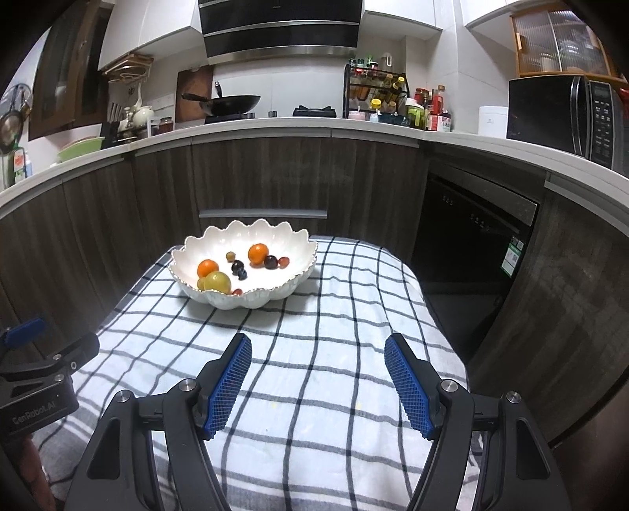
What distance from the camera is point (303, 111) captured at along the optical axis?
0.93m

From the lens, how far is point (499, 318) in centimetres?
44.7

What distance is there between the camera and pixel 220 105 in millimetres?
899

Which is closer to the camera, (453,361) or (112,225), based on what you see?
(453,361)

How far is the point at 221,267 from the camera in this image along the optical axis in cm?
48.7

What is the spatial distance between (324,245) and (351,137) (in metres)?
0.52

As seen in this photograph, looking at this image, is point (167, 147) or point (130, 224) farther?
point (130, 224)

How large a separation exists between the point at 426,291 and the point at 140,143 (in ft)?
4.66

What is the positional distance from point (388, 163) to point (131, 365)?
1.01m

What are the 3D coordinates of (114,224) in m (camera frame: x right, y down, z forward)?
(-0.940, -0.217, 0.815)

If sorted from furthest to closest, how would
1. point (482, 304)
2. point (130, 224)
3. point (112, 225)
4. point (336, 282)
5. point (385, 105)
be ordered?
point (385, 105), point (130, 224), point (112, 225), point (482, 304), point (336, 282)

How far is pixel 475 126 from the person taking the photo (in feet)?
2.47

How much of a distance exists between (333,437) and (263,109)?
1.57 meters

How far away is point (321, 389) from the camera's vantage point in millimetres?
268

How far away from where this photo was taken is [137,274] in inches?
40.42

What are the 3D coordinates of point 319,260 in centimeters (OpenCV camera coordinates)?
(0.4, -2.4, 53.7)

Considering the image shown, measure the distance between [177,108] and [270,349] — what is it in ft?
5.50

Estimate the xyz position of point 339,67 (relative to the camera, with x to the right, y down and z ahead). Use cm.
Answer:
(12.7, -120.9, 105.2)

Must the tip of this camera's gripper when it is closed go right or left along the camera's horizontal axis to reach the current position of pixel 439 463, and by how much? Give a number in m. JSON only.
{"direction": "right", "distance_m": 0.031}

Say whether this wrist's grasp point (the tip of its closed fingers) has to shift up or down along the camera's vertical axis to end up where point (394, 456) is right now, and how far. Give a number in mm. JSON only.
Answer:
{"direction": "down", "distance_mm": 144}

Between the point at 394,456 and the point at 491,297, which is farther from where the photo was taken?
the point at 491,297

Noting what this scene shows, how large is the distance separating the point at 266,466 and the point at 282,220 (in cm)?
93.5

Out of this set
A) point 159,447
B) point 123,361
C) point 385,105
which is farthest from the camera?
point 385,105

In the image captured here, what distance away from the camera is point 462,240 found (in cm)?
63.2

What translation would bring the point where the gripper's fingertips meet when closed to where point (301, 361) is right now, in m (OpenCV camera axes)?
(-0.023, 0.083, 0.177)

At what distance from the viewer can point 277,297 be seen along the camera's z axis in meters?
0.37

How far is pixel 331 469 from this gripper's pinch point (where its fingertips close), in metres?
0.16
